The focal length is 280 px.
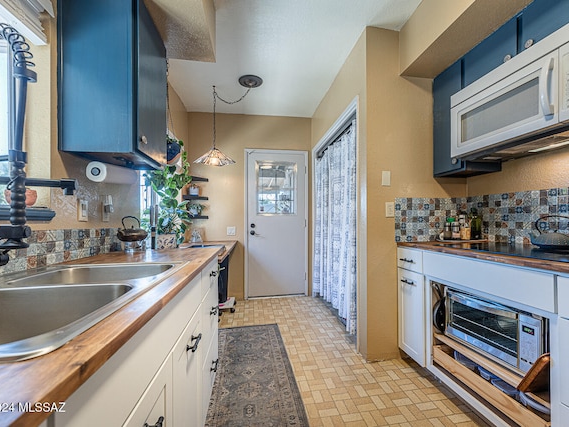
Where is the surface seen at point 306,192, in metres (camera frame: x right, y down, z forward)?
(0.32, -0.30, 4.05)

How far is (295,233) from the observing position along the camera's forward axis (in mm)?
4024

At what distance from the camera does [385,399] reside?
5.49ft

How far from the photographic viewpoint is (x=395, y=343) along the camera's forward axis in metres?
2.14

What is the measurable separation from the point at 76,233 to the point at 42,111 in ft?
1.87

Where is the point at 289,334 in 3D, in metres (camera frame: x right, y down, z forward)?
(0.05, 1.13, 2.67)

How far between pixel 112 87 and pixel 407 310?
87.4 inches

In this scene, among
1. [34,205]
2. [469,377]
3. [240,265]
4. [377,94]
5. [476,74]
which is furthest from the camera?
[240,265]

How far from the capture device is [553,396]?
1045 millimetres

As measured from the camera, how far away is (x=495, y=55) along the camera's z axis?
5.44ft

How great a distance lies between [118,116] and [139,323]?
3.65 ft

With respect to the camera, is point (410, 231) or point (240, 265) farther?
point (240, 265)

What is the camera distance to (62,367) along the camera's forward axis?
0.43 m

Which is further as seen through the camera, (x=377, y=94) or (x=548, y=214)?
(x=377, y=94)

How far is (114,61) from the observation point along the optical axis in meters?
1.37

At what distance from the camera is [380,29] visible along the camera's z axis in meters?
2.18

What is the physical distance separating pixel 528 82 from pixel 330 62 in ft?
5.52

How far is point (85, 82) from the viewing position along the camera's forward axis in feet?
4.48

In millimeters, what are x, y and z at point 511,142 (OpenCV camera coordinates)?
(1291, -403, 1559)

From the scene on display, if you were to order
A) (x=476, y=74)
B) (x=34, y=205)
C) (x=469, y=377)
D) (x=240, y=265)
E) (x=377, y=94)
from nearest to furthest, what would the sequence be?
(x=34, y=205) < (x=469, y=377) < (x=476, y=74) < (x=377, y=94) < (x=240, y=265)

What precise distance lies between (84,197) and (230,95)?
7.60 feet

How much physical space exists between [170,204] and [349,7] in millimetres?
2169

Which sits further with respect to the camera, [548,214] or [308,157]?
[308,157]
